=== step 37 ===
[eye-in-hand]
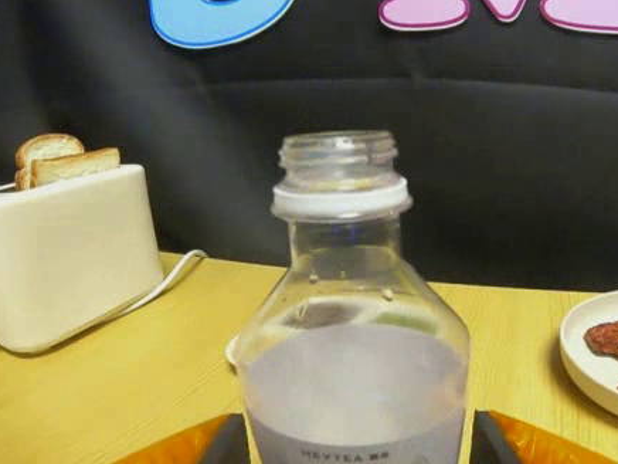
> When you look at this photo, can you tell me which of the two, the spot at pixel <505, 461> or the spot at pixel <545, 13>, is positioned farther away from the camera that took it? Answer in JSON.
{"value": "spot at pixel <545, 13>"}
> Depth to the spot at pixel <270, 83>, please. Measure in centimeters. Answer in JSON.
{"value_cm": 58.9}
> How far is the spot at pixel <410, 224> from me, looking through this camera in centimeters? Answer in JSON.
{"value_cm": 56.6}
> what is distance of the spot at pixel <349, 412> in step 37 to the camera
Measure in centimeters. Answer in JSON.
{"value_cm": 9.5}
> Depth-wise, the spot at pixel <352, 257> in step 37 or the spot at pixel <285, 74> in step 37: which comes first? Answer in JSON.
{"value": "spot at pixel <352, 257> in step 37"}
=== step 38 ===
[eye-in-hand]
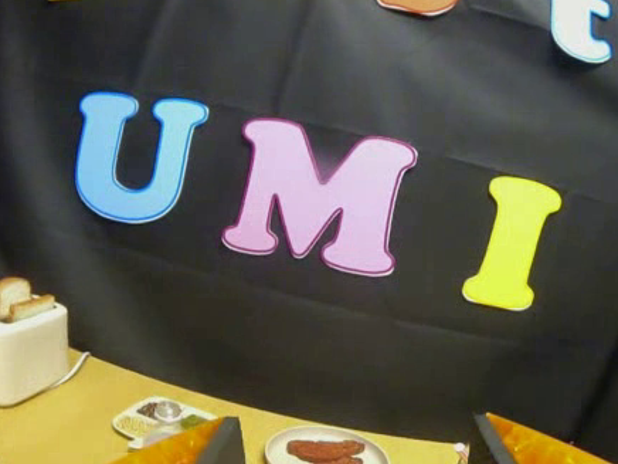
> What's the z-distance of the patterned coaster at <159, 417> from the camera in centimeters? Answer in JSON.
{"value_cm": 68.6}
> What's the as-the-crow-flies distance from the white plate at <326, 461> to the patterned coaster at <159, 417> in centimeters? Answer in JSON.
{"value_cm": 28.4}
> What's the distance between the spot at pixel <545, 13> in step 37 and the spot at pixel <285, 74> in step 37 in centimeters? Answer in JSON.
{"value_cm": 33.6}
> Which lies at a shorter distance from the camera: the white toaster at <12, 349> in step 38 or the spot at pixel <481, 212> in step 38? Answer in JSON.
{"value": "white toaster at <12, 349> in step 38"}
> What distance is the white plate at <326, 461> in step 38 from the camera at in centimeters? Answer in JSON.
{"value_cm": 65.1}
